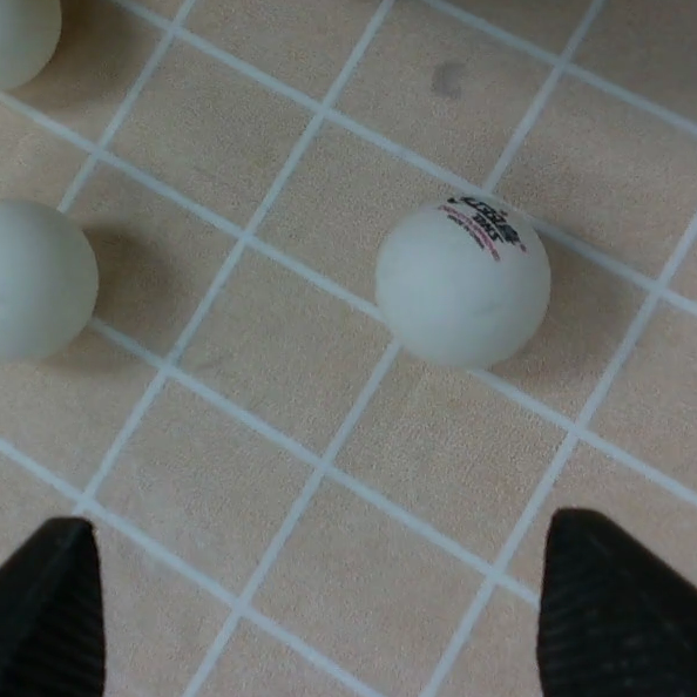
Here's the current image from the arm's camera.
Question: Range to the white printed table tennis ball at (460, 270)?
Answer: By my estimate, the white printed table tennis ball at (460, 270) is 23 cm from the camera.

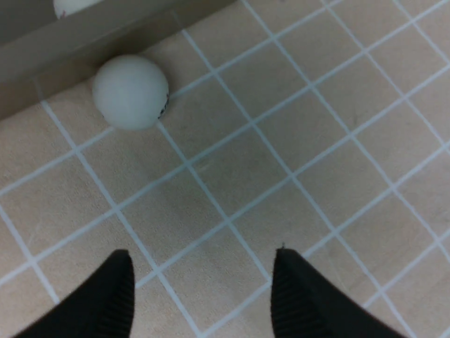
Question: Range to the white printed table tennis ball at (131, 88)?
Answer: By my estimate, the white printed table tennis ball at (131, 88) is 21 cm from the camera.

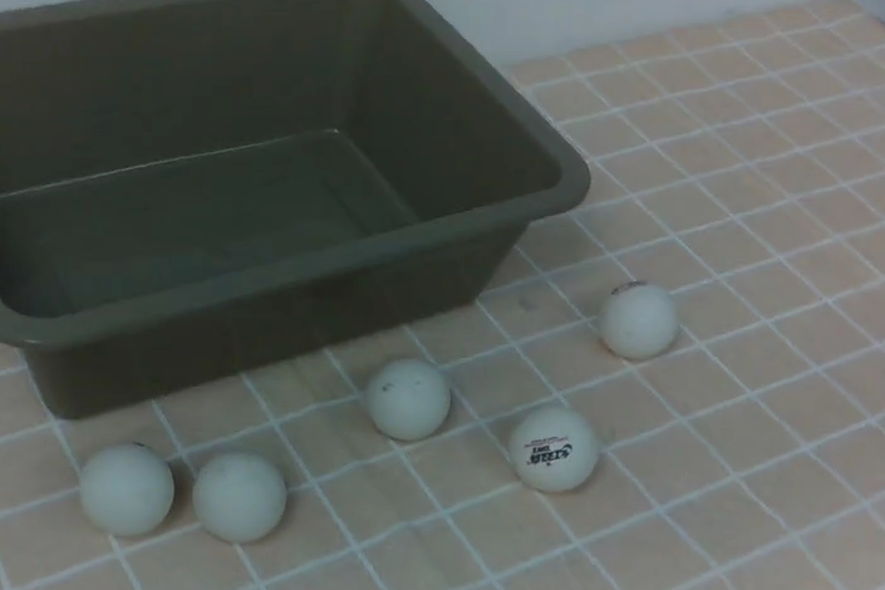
Question: Range to the white printed table tennis ball at (239, 490)?
Answer: By my estimate, the white printed table tennis ball at (239, 490) is 47 cm from the camera.

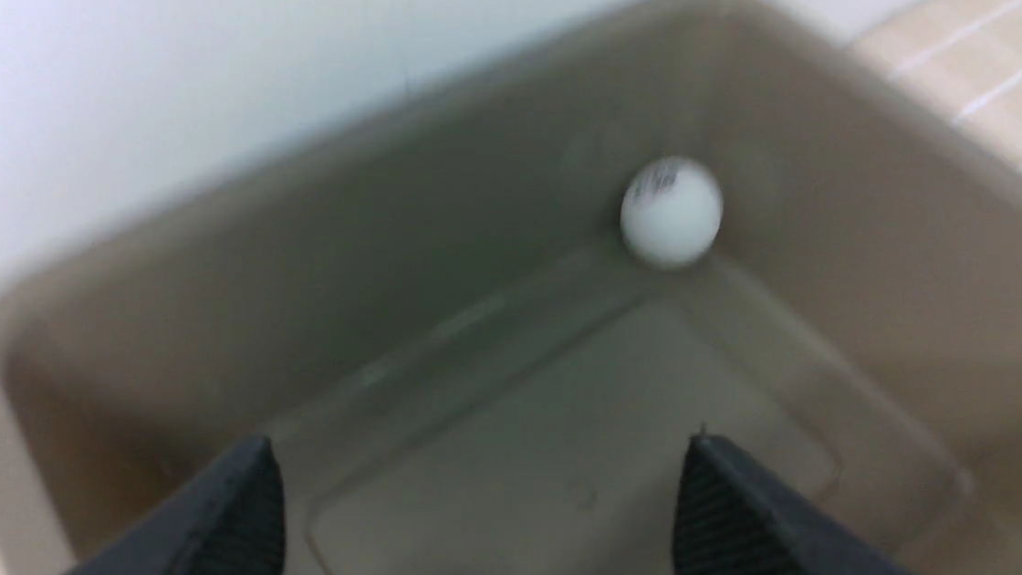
Question: Range to the white printed table tennis ball at (673, 203)?
Answer: By my estimate, the white printed table tennis ball at (673, 203) is 34 cm from the camera.

